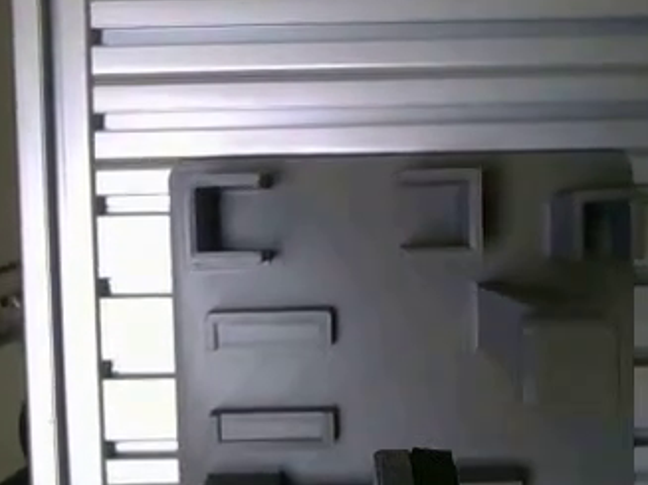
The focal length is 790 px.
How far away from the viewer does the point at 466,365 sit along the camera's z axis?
0.36 m

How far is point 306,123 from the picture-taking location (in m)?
0.37

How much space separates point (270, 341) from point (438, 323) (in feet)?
0.26

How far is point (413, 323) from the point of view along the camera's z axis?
365 mm

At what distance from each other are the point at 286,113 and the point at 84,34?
103mm

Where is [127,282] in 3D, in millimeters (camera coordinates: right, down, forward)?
(-95, 19, 381)

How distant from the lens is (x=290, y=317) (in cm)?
35.8

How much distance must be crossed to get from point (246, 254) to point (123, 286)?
8.3 centimetres

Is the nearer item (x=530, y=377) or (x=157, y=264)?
(x=530, y=377)

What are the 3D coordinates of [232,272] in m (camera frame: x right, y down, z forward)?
(-0.042, 0.014, 0.366)

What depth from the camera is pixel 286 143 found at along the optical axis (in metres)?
0.37

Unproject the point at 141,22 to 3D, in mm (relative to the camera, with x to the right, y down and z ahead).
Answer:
(-86, -103, 375)

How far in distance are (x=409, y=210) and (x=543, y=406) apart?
15.1 cm

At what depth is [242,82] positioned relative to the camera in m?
0.37

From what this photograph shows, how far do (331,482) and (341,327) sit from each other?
0.241 ft

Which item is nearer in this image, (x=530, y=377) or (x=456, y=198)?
(x=530, y=377)

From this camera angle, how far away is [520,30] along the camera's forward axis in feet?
1.21

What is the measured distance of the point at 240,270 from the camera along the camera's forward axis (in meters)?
0.37

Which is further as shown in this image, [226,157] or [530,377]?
[226,157]

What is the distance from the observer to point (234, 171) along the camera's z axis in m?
0.37

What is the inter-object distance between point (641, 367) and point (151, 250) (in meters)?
0.24
